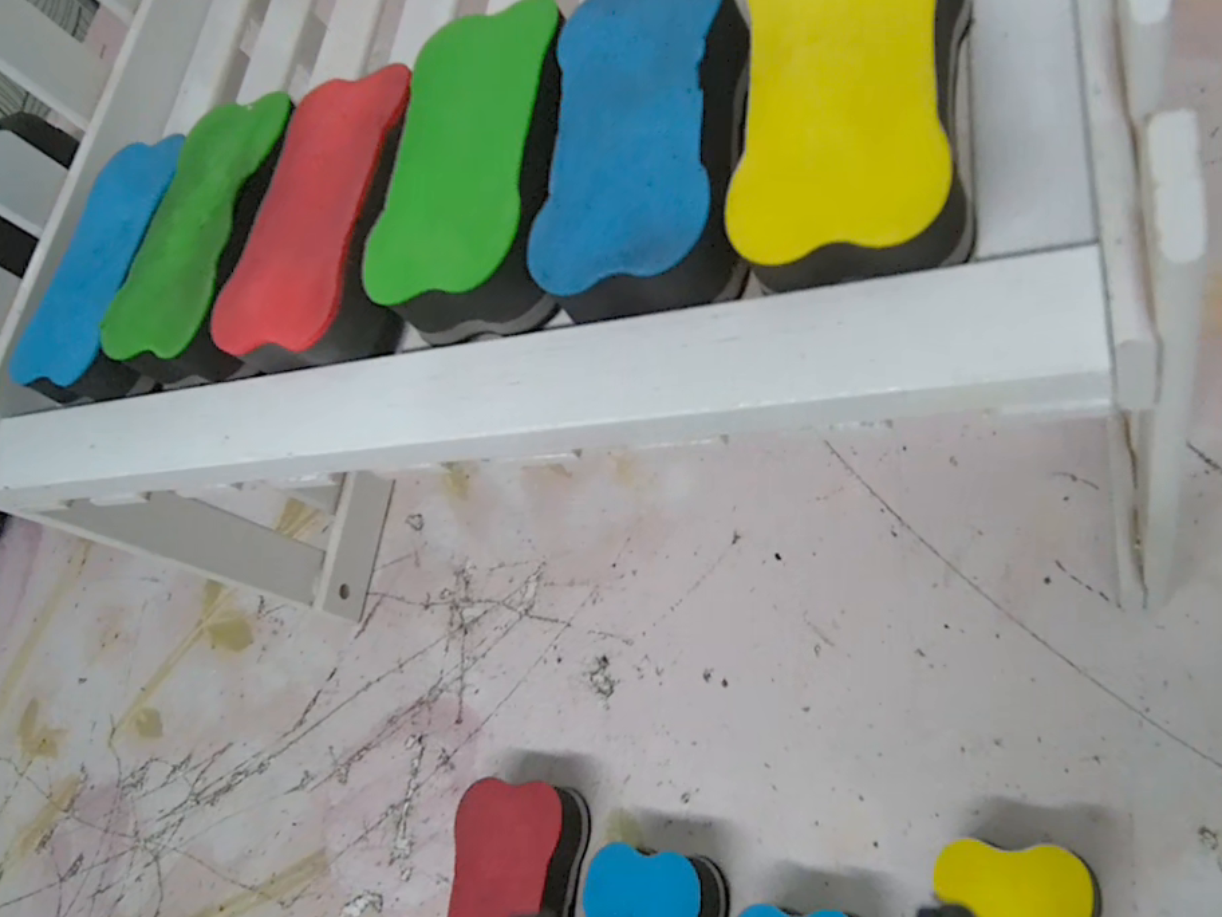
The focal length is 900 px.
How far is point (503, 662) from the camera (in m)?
0.321
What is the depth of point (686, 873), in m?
0.249
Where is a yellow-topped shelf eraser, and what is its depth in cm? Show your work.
Position in the image: (847, 201)
Edges: (749, 96), (954, 90)
Apparent size = √((954 − 749)² + (96 − 90)²) = 205 px
Physical size ≈ 3.5 cm
Depth = focal length × physical size / apparent size = 900 × 3.5 / 205 = 15.4 cm
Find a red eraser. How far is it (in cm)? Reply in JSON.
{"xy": [516, 833], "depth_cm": 27.4}
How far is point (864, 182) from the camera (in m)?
0.145
